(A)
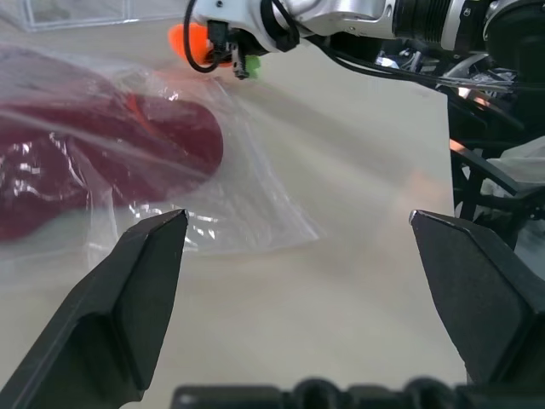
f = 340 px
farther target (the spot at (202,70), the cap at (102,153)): the spot at (202,70)
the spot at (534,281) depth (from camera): 0.06m
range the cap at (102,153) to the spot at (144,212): 0.04m
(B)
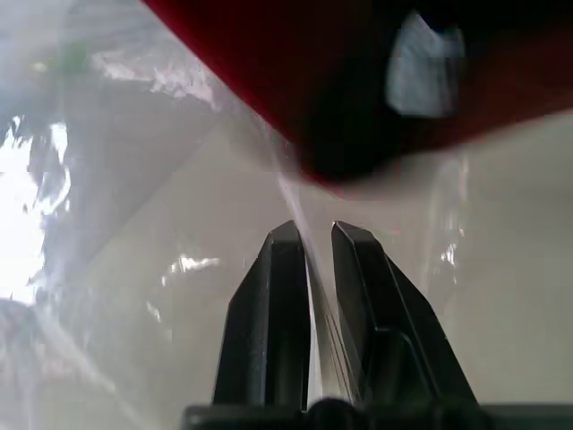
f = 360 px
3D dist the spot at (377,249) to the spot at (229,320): 0.03m
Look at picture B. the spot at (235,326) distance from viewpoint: 0.06m
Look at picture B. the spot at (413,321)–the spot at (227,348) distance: 0.03m
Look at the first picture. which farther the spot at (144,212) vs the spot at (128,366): the spot at (144,212)
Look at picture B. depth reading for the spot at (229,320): 0.07m
